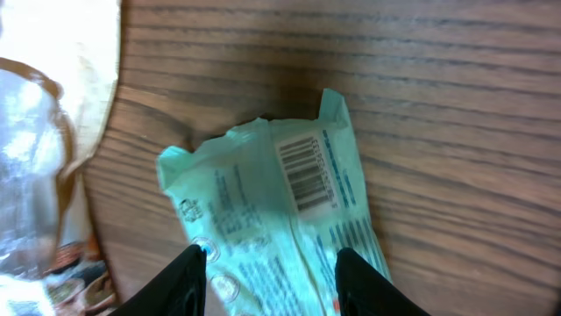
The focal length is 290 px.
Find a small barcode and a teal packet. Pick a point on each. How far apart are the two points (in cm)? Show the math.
Small barcode: pixel (301, 153), depth ≈ 10.8 cm
Teal packet: pixel (266, 191), depth ≈ 10.9 cm
Offset across the image ≈ 2.0 cm
Depth offset = 10.9 − 10.8 = 0.1 cm
Straight-line distance = √(offset across the image² + depth offset²) = √(2.0² + 0.1²) = 2.0 cm
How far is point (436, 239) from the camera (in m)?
0.124
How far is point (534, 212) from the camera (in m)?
0.115
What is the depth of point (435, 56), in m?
0.106
